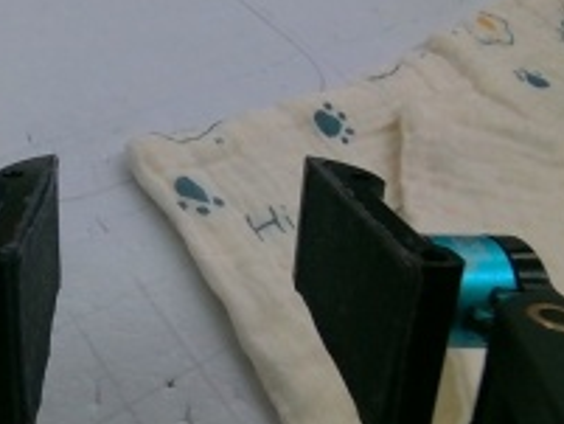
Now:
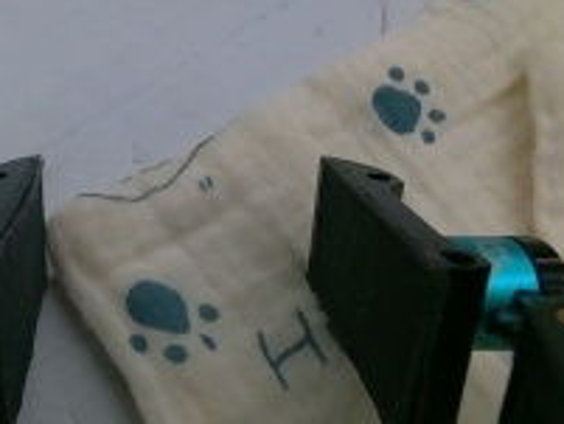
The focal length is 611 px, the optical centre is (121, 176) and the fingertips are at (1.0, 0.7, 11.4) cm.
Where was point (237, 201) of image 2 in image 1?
[236, 151]
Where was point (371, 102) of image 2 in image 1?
[313, 118]
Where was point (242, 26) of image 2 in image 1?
[238, 76]
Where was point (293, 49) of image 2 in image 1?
[268, 91]
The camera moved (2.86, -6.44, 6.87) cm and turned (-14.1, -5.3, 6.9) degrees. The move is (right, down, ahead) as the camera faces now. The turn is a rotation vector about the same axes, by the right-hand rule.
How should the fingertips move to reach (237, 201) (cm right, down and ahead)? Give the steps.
In image 1: (236, 151)
Lens distortion: small
With the camera's turn undone = (236, 151) rotated by (14.1, 5.3, -6.9) degrees = (289, -25)
Parallax in y = -25 − 201 = -226 px
Pixels from centre = -25 − 176 = -201 px
Depth = (focal length × move down − pixels from centre × move ahead) ÷ parallax = (611 × (-6.44) − (-201) × 6.87) ÷ (-226) = (-3934.84 − (-1380.87)) ÷ (-226) = -2553.97 ÷ (-226) = 11.3 cm
Right of the camera = (x − centre x) × depth ÷ focal length = (237 − 121) × 11.3 ÷ 611 = 2.1 cm
Down from the camera = (y − centre y) × depth ÷ focal length = (201 − 176) × 11.3 ÷ 611 = 0.5 cm
Offset = (right, down, depth) − fingertips = (2.1, 0.5, 11.3) − (1.0, 0.7, 11.4) = (1.1, -0.2, -0.1) cm
If I closed now, would that point be between the fingertips? yes
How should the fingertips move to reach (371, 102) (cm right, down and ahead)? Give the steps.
In image 1: (313, 118)
Lens distortion: small
With the camera's turn undone = (313, 118) rotated by (14.1, 5.3, -6.9) degrees = (373, -75)
Parallax in y = -75 − 102 = -177 px
Pixels from centre = -75 − 176 = -251 px
Depth = (focal length × move down − pixels from centre × move ahead) ÷ parallax = (611 × (-6.44) − (-251) × 6.87) ÷ (-177) = (-3934.84 − (-1724.37)) ÷ (-177) = -2210.47 ÷ (-177) = 12.5 cm
Right of the camera = (x − centre x) × depth ÷ focal length = (371 − 121) × 12.5 ÷ 611 = 5.1 cm
Down from the camera = (y − centre y) × depth ÷ focal length = (102 − 176) × 12.5 ÷ 611 = -1.5 cm
Offset = (right, down, depth) − fingertips = (5.1, -1.5, 12.5) − (1.0, 0.7, 11.4) = (4.1, -2.2, 1.1) cm
If I closed now, would that point be between the fingertips? no
